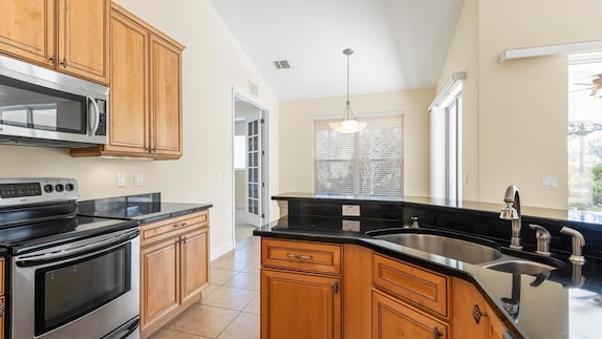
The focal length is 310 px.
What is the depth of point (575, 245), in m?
1.178
